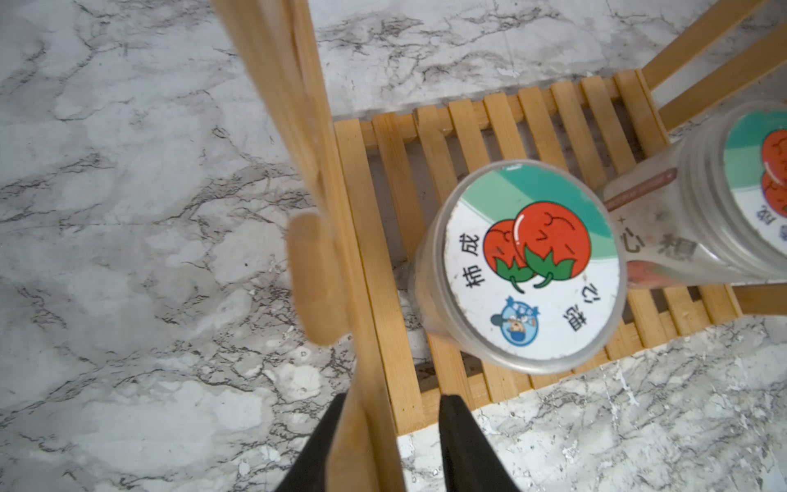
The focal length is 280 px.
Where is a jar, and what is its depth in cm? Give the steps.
Position in the image: (517, 285)
Edge pixels: (435, 218), (619, 317)
Size in pixels = √((619 - 435)² + (317 - 218)²) = 209 px
Real size ≈ 7.8 cm
Distance from the camera = focal length × real size / size in pixels = 280 × 7.8 / 209 = 10.4 cm
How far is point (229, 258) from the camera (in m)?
0.202
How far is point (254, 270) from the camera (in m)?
0.202
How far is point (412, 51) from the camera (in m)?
0.250
